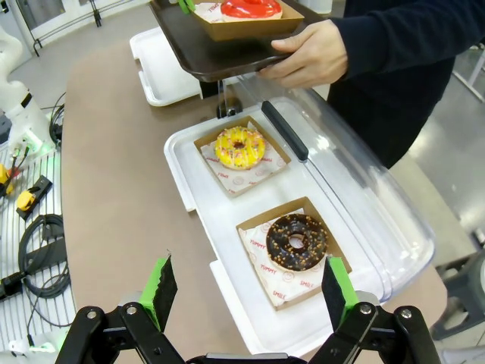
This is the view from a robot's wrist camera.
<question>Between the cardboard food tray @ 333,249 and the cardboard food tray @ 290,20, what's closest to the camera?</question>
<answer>It's the cardboard food tray @ 290,20.</answer>
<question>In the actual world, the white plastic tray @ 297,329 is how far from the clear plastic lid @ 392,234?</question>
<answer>Best guess: 20.6 cm.</answer>
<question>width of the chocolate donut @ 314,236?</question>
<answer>9.2 cm or so.</answer>
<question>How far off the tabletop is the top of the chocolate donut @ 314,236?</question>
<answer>It reaches 3.8 cm.</answer>
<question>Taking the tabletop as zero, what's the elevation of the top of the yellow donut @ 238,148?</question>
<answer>It reaches 3.7 cm.</answer>
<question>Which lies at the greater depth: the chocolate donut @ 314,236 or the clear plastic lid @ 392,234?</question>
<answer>the chocolate donut</answer>
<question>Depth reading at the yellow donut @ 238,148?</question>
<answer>Estimated at 50.3 cm.</answer>
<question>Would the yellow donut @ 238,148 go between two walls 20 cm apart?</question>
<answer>yes</answer>
